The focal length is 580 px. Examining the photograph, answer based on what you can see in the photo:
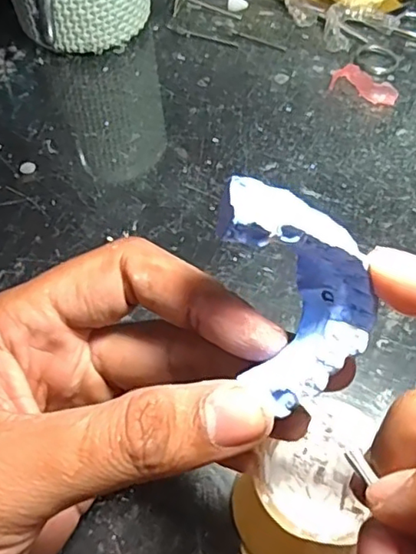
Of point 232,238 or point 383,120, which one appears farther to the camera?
point 383,120

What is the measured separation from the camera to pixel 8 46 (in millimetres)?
383

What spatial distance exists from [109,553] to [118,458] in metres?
0.096

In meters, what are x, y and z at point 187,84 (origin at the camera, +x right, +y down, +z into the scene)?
(-0.013, -0.121, 0.361)

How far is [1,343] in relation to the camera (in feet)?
0.513

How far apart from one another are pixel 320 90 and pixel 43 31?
169mm

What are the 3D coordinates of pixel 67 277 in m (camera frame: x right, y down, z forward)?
(-0.039, 0.000, 0.163)

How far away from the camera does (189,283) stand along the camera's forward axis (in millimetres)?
157

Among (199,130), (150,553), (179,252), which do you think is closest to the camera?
(150,553)

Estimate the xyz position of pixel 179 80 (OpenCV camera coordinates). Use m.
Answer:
(-0.018, -0.124, 0.365)

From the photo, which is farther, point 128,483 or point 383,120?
point 383,120

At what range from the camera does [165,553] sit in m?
0.210

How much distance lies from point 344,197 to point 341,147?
0.128ft

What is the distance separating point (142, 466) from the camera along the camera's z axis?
0.445 ft

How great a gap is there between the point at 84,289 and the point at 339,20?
309mm

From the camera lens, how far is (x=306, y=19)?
397mm

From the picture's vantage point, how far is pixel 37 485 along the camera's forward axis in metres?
0.130

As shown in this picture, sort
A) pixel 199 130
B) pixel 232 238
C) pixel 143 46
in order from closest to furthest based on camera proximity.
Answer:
pixel 232 238 < pixel 199 130 < pixel 143 46

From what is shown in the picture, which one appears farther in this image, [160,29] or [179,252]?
[160,29]

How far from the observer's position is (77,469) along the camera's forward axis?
13.2 cm

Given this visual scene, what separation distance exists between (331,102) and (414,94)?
0.052 m

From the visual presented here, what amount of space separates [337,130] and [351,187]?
4.5cm

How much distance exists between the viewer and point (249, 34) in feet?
1.289
